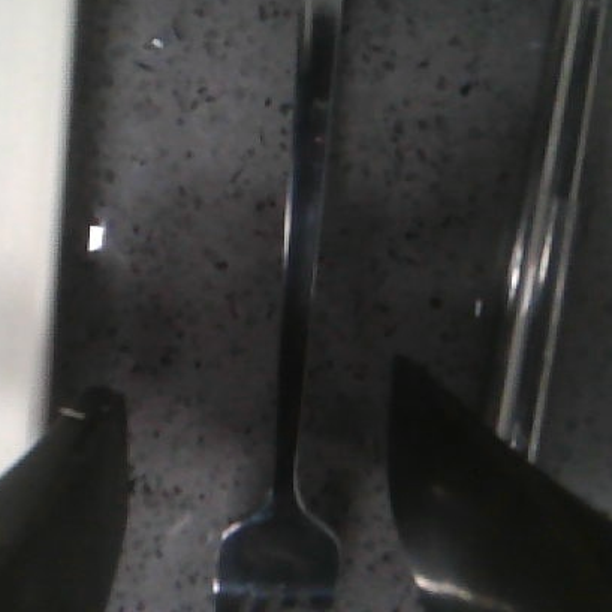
<question>how far do I still have to push forward to be even with the fork at (277, 552)
Use a full sentence.</question>
<answer>The along-axis distance from the fingertips to the fork at (277, 552) works out to 2.3 cm.</answer>
<question>You're looking through the wrist camera. How would you move to aim straight at the fork at (277, 552)? Use a full sentence.</question>
<answer>To point right at the fork at (277, 552), I need to shift 0.3 cm right and 4.4 cm down.</answer>
